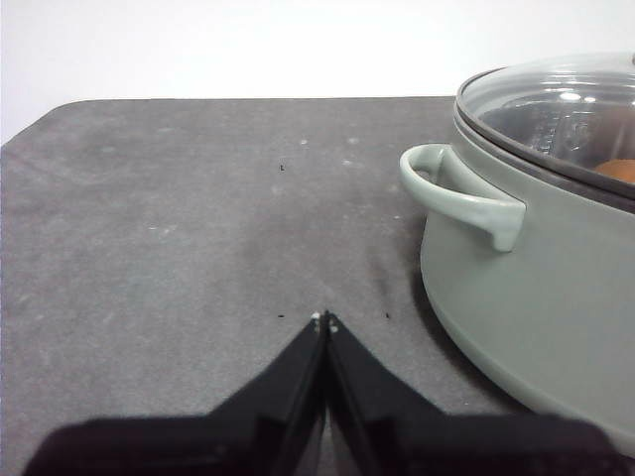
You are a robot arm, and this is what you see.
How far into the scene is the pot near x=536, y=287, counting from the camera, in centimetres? 19.6 centimetres
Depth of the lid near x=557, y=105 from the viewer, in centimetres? 31.7 centimetres
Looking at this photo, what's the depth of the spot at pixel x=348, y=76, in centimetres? 74.7 centimetres
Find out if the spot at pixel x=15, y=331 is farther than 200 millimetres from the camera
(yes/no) yes
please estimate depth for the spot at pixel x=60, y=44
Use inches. 26.7 inches
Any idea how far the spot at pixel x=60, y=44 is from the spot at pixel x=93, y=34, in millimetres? 54 millimetres
